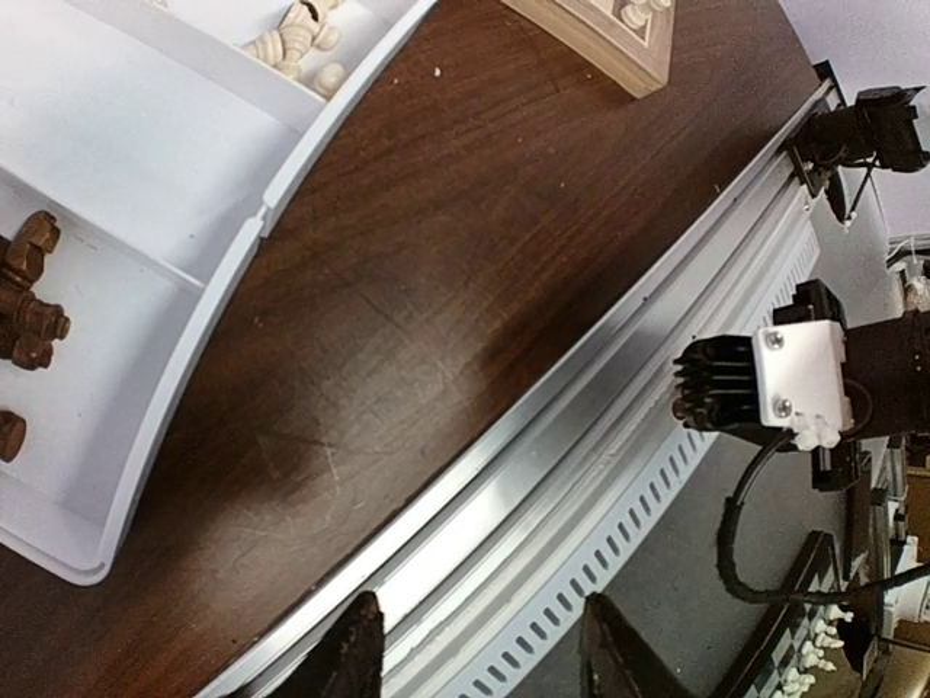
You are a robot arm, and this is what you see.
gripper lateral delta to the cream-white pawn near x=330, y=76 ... Left: 5.9 cm.
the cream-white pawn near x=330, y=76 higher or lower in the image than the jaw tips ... Higher.
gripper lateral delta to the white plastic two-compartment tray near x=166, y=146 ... Left: 12.5 cm.
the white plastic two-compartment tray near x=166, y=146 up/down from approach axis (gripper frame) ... Up: 10.2 cm.
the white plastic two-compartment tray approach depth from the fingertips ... 11.1 cm.
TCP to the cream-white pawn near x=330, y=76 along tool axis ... 12.8 cm.
